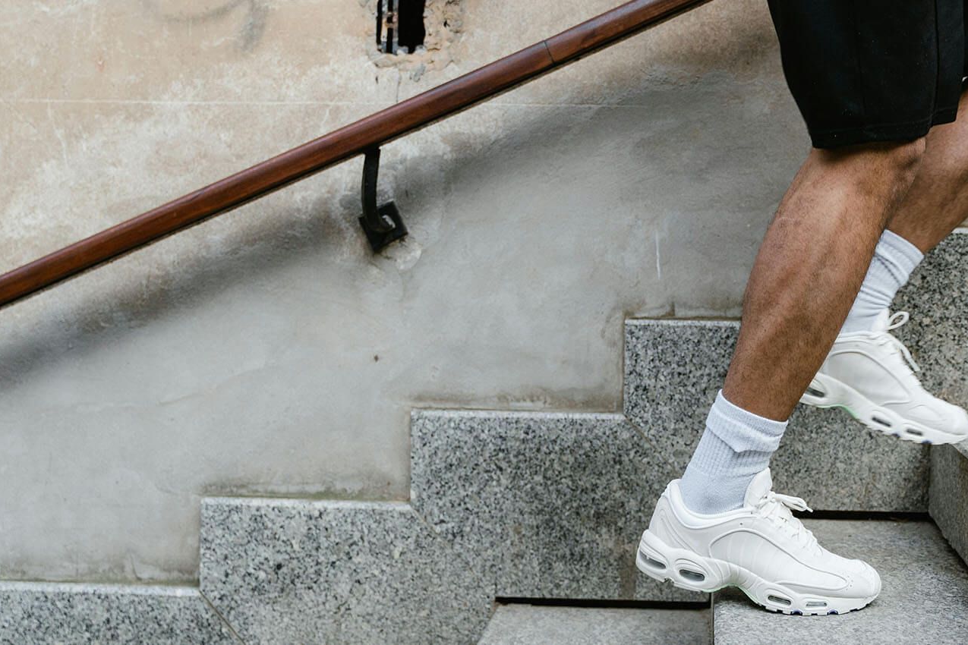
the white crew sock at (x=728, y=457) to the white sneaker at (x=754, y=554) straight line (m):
0.12
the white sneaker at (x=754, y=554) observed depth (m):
1.29
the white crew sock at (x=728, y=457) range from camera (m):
1.28
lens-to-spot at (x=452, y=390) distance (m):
1.74
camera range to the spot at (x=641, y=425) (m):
1.67
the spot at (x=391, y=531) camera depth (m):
1.70
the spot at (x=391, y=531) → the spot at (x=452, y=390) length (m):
0.25
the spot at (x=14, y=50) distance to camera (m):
1.76
